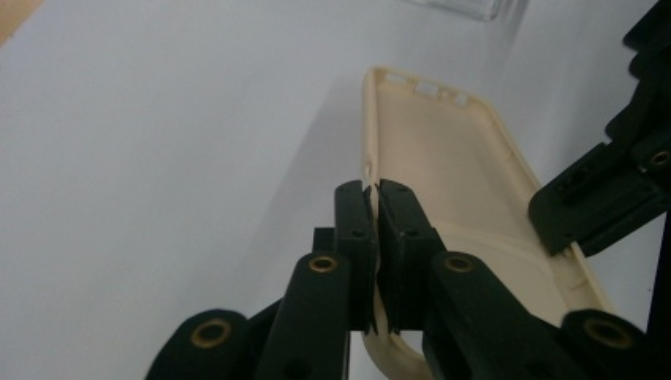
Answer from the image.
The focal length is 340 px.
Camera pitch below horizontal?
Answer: around 71 deg
